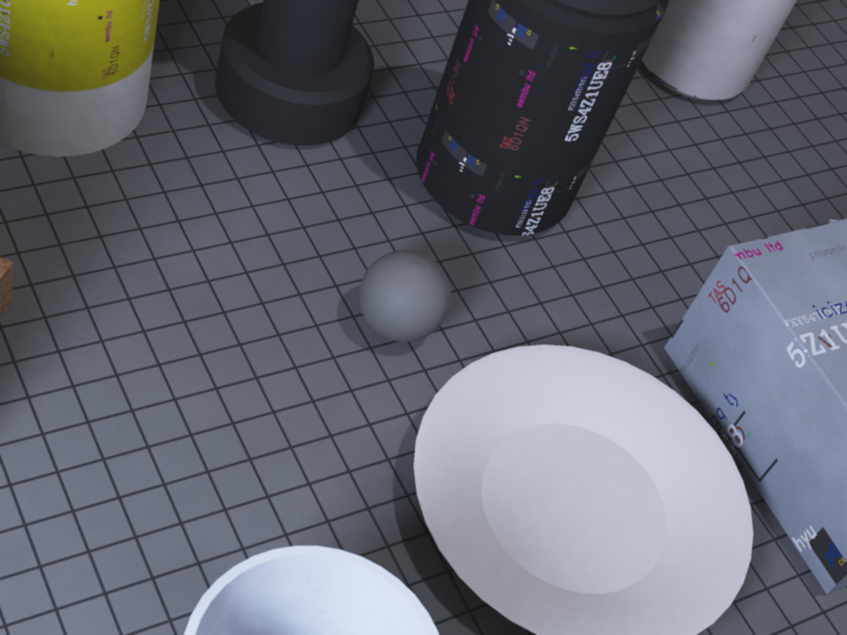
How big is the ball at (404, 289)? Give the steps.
Real span ≈ 3.9 cm
Edges: (404, 250), (404, 341)
Span in pixels = 341 − 250 = 91 px
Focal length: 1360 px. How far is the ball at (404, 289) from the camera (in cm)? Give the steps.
Depth = focal length × real span ÷ span in pixels = 1360 × 3.9 ÷ 91 = 58.3 cm
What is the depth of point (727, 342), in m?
0.593
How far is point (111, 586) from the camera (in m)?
0.495
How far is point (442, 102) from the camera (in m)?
0.624
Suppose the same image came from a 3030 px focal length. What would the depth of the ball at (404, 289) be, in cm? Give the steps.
Depth = focal length × real span ÷ span in pixels = 3030 × 3.9 ÷ 91 = 129.9 cm
